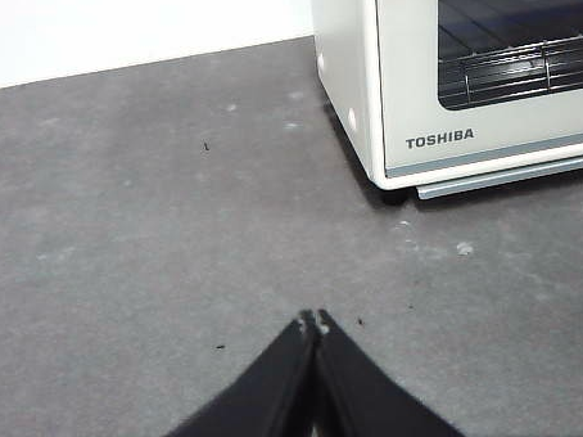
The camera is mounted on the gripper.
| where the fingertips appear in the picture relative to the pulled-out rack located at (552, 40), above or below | Below. |
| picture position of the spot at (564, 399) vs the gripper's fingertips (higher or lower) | Lower. |
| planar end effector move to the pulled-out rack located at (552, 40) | 13.4 cm right, then 4.6 cm up. |
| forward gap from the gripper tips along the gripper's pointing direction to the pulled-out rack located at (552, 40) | 23.6 cm. |
